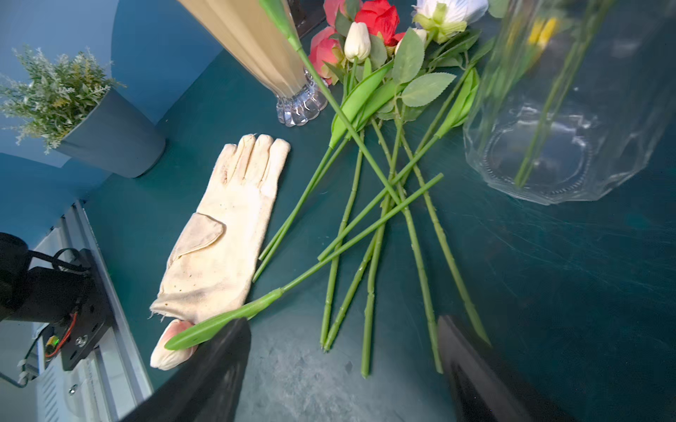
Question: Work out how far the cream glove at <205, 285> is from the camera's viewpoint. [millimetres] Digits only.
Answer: 280

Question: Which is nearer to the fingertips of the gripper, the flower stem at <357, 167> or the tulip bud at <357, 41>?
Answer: flower stem

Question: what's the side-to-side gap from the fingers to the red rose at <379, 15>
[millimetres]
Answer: right 51

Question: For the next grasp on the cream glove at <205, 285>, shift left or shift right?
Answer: left

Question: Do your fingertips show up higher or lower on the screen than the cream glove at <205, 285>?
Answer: lower

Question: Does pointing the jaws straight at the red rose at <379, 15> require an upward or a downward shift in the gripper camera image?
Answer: up

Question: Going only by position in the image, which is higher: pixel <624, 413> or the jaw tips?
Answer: the jaw tips

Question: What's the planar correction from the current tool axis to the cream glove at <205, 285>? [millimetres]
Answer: left 158; down 120

